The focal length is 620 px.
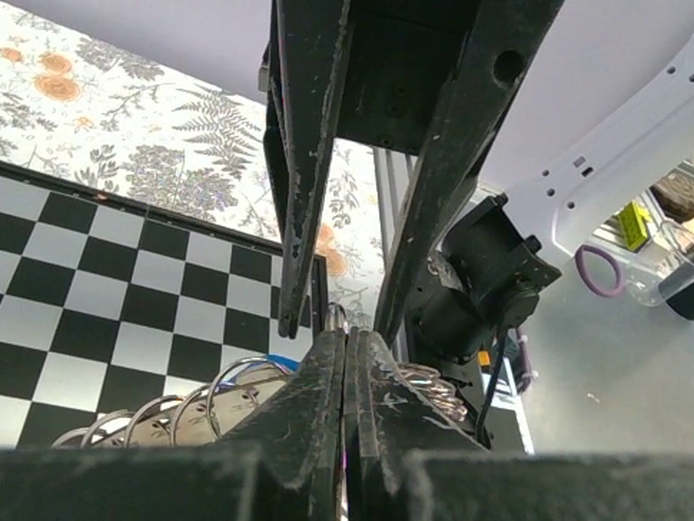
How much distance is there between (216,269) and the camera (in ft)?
1.61

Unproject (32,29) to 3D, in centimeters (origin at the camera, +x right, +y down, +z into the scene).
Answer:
(-32.1, -23.5, 63.2)

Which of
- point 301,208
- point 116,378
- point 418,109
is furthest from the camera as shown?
point 116,378

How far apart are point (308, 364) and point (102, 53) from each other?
643 mm

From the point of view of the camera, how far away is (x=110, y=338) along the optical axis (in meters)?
0.41

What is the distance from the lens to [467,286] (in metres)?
0.51

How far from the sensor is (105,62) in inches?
25.52

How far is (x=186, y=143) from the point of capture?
618 mm

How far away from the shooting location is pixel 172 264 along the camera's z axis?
0.47 metres

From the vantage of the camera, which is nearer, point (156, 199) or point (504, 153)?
point (156, 199)

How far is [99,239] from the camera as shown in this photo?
460mm

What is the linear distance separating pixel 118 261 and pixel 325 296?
169 mm

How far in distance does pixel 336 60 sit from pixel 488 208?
0.36 meters

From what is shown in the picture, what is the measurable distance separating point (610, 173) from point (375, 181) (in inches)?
12.71

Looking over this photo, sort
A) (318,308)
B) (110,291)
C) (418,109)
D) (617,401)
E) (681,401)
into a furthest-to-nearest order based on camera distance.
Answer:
(681,401), (617,401), (318,308), (110,291), (418,109)

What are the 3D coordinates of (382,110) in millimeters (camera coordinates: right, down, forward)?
(11, -46, 191)

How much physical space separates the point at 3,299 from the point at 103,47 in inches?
14.75

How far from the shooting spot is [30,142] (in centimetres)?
52.6

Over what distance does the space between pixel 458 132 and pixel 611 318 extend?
67.9cm

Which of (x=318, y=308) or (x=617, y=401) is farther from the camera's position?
(x=617, y=401)

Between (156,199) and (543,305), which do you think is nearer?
(156,199)

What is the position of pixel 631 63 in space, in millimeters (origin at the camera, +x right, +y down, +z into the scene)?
(343, -237, 731)

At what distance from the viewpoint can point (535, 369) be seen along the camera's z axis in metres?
0.62
